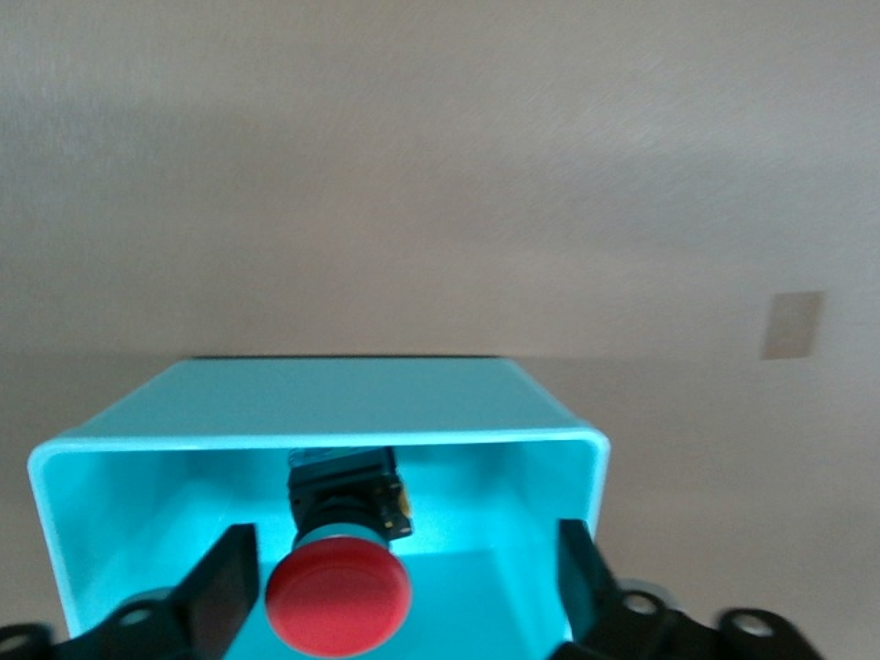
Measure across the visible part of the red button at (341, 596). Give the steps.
True size: about 3.8 cm
Edges: (266, 596), (410, 596)
Apparent size = 410 - 266 = 144 px
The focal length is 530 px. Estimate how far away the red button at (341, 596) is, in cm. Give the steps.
Depth = focal length * true size / apparent size = 530 * 3.8 / 144 = 14.0 cm
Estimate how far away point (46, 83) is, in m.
0.161
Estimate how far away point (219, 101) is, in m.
0.169
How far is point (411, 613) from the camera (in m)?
0.211
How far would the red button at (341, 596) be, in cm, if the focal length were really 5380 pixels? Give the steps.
Depth = focal length * true size / apparent size = 5380 * 3.8 / 144 = 142.0 cm
